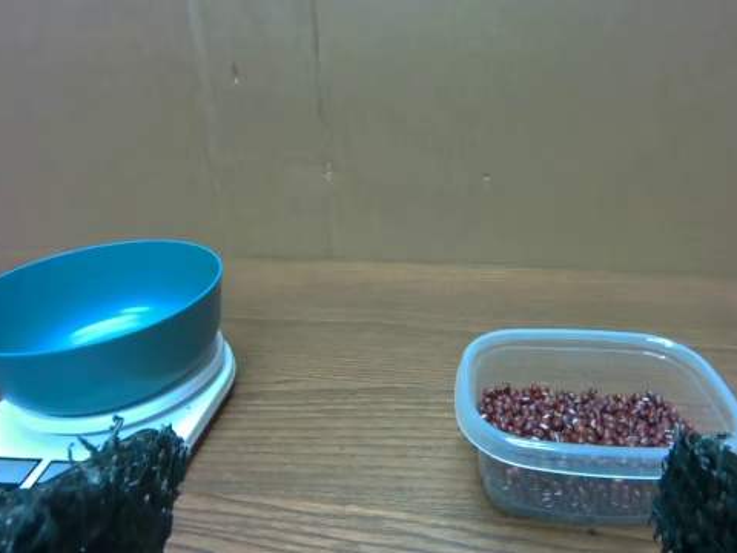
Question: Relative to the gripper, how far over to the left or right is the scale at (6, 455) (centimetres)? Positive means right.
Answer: -26.6

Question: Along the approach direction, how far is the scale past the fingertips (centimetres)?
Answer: 16.2

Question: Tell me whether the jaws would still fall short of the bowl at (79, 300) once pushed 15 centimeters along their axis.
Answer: Yes

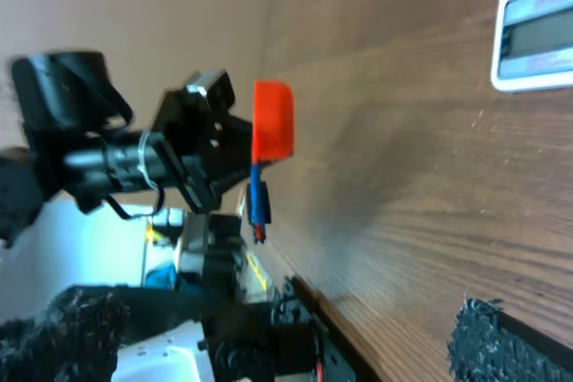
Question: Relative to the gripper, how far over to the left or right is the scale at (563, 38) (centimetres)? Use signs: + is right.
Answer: +16.6

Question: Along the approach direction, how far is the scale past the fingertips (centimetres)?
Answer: 16.0

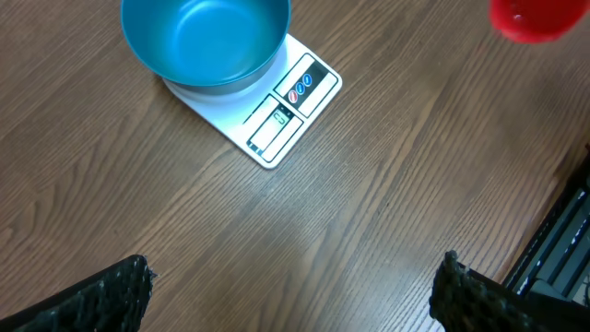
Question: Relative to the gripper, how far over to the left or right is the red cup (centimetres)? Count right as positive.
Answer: +19.1

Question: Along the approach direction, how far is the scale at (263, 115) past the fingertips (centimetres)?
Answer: 28.2

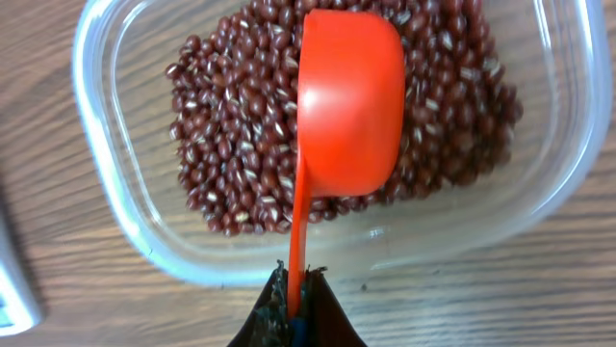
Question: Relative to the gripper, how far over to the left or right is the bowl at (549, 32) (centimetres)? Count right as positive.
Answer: +10.5

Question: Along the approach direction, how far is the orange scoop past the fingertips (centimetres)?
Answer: 1.7

